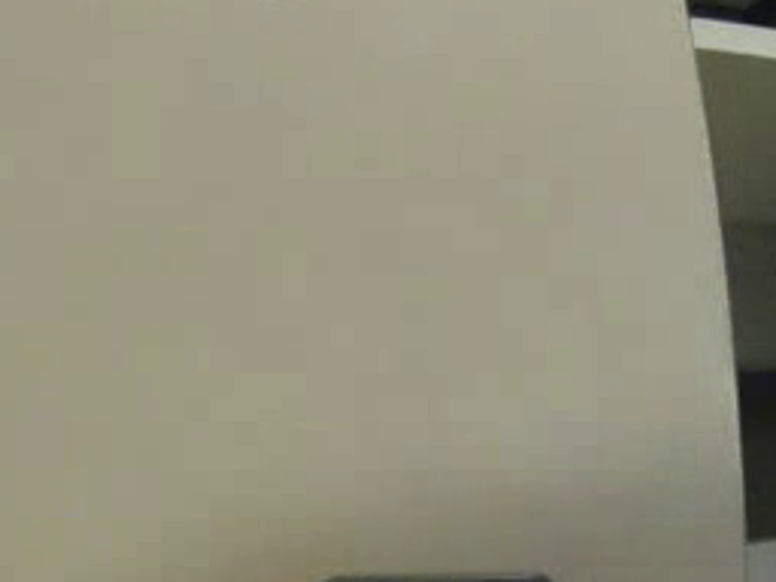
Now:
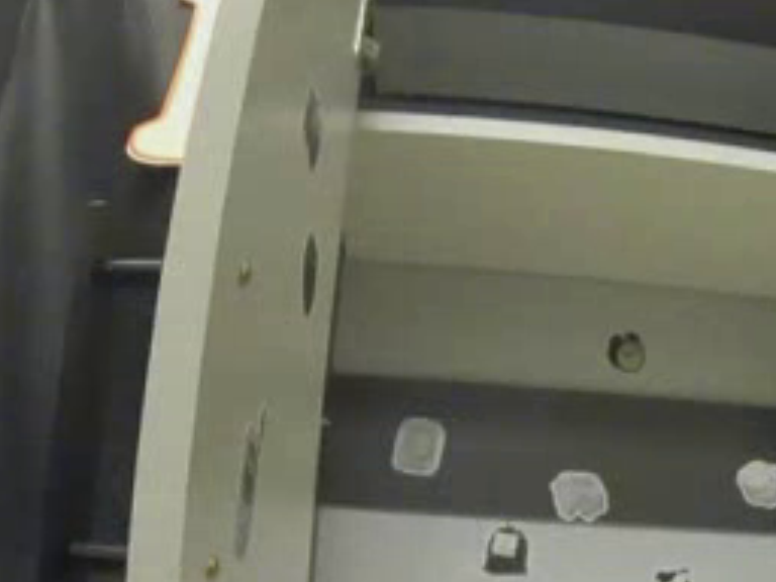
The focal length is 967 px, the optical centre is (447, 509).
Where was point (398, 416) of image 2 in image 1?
hidden
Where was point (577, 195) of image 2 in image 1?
hidden
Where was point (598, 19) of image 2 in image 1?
out of view
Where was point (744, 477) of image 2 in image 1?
hidden
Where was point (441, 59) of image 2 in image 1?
out of view
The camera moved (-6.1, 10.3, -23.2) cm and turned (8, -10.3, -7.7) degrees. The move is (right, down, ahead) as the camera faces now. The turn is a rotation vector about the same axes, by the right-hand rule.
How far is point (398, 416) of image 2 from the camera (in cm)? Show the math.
In image 1: hidden, so can't triangulate
Estimated depth ≈ 75.6 cm
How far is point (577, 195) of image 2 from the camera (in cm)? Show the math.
In image 1: hidden, so can't triangulate
Estimated depth ≈ 57.7 cm
